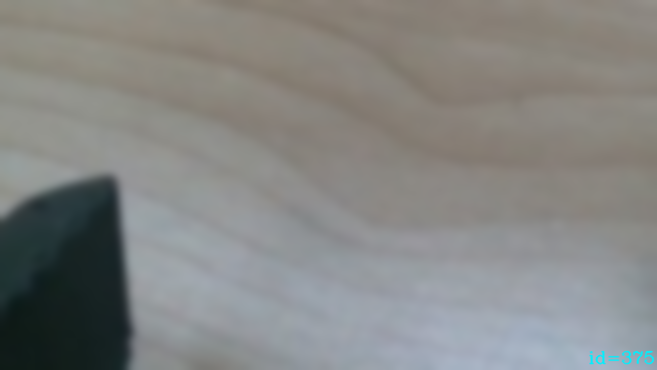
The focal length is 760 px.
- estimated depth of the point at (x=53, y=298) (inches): 3.0
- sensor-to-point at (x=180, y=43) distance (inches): 5.7
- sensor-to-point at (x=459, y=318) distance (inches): 4.3
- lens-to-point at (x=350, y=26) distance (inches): 5.5
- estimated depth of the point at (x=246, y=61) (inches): 5.5
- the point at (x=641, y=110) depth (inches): 4.8
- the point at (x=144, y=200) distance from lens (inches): 5.1
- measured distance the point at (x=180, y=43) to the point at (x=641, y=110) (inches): 3.3
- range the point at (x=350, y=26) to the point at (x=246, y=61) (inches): 0.8
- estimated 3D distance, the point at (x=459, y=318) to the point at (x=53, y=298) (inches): 2.3
